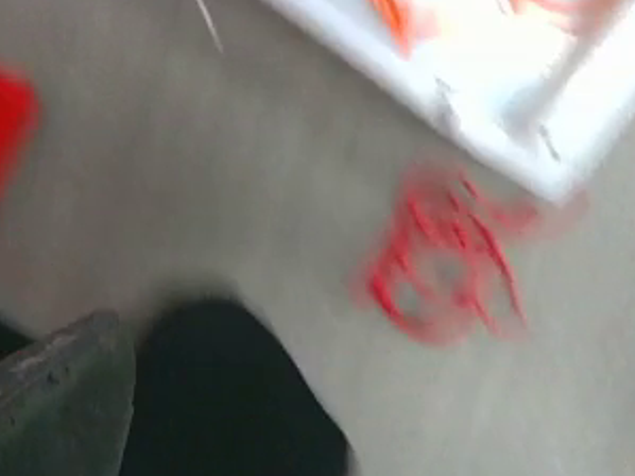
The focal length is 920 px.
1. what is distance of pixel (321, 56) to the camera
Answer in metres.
0.351 metres
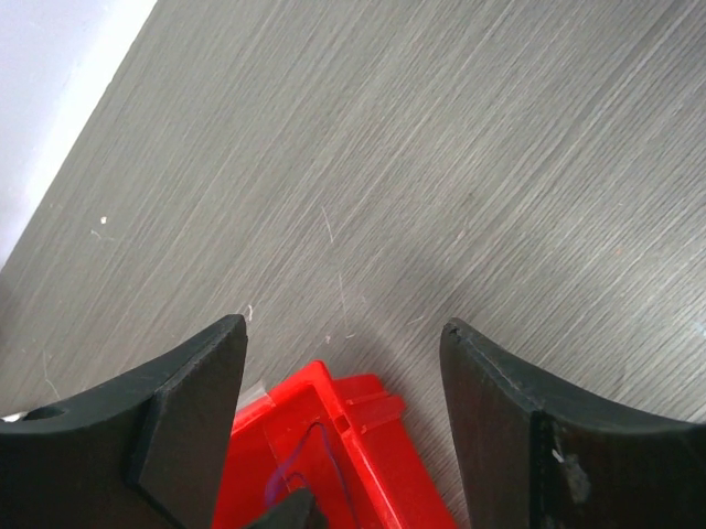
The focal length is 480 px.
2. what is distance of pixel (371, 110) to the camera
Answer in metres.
0.340 metres
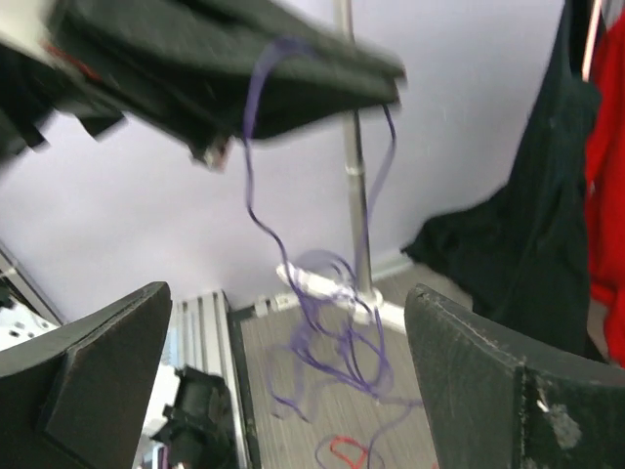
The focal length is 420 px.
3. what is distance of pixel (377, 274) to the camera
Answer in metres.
0.758 metres
